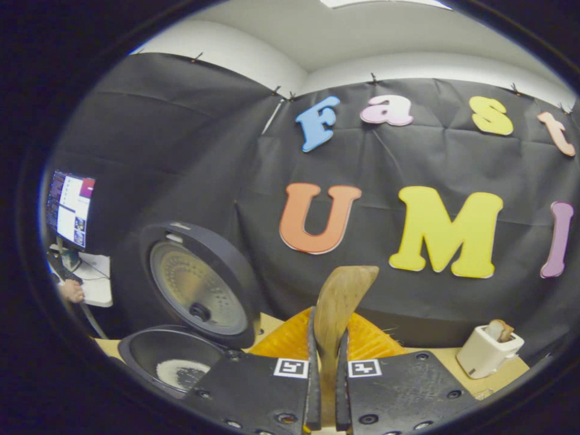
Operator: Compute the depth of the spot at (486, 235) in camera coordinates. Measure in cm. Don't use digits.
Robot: thirty-eight centimetres
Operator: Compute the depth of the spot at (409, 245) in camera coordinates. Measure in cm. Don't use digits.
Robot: fifty-four centimetres
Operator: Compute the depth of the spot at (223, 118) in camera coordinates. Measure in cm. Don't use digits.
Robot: ninety-nine centimetres
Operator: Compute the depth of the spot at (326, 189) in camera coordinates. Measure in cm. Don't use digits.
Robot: seventy-eight centimetres
